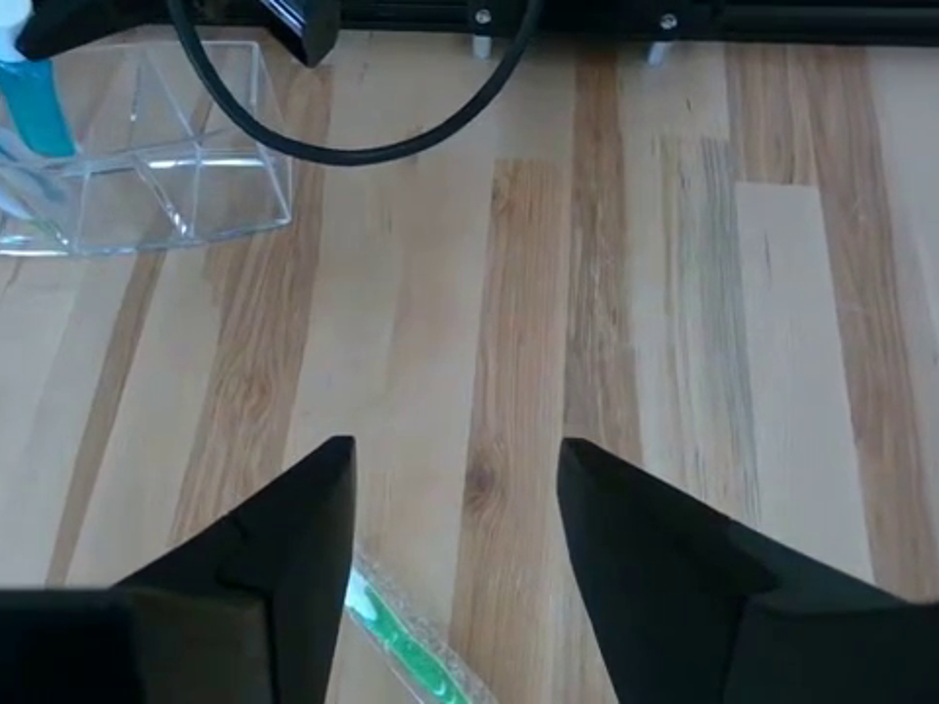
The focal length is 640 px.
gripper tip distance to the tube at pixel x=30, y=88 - 25 centimetres
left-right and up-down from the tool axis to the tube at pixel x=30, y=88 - 16 centimetres to the left / 7 centimetres up
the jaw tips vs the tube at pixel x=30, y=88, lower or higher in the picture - lower
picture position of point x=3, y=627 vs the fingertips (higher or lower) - lower
